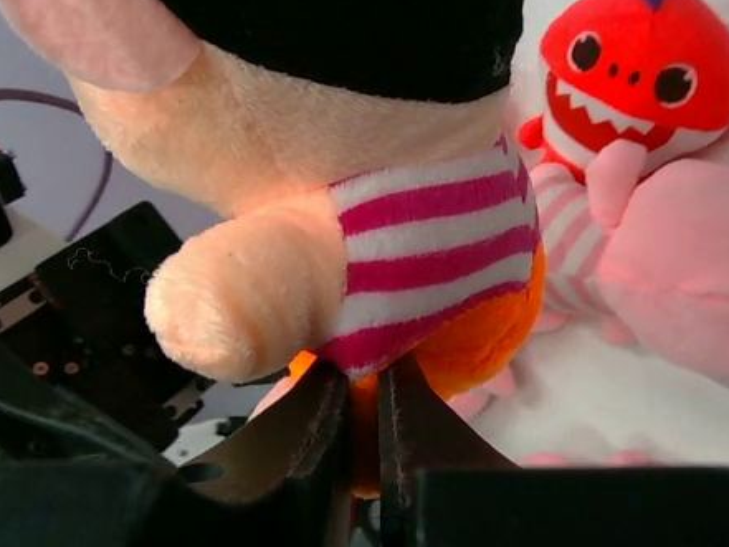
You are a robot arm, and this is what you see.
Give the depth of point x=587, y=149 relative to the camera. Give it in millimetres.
406 millimeters
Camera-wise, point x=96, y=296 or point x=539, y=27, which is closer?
point x=96, y=296
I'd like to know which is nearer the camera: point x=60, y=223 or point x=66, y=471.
point x=66, y=471
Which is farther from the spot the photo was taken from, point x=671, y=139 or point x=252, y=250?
point x=671, y=139
